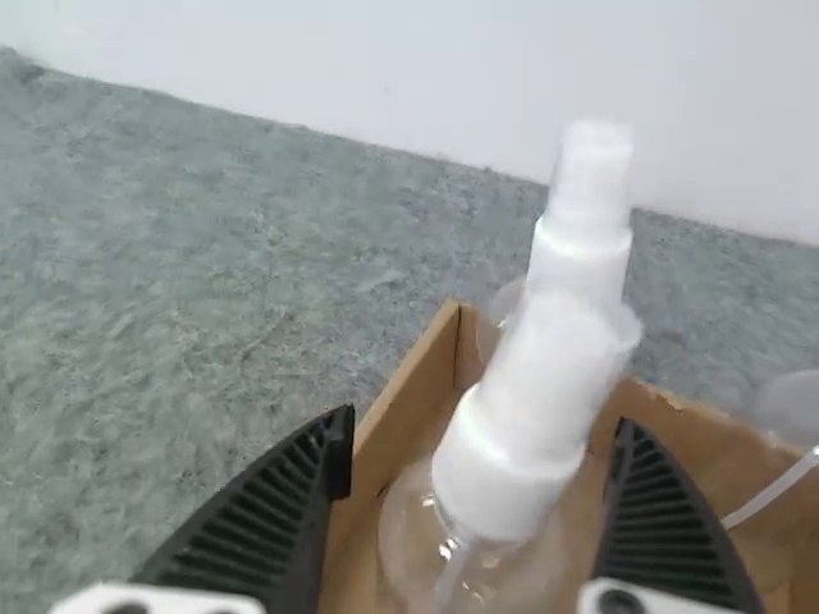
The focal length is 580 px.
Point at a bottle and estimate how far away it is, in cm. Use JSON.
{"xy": [581, 239], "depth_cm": 13.0}
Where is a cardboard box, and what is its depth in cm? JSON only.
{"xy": [730, 459], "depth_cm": 19.9}
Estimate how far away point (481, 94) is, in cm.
33.5
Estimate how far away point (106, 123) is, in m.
0.37
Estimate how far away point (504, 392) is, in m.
0.09
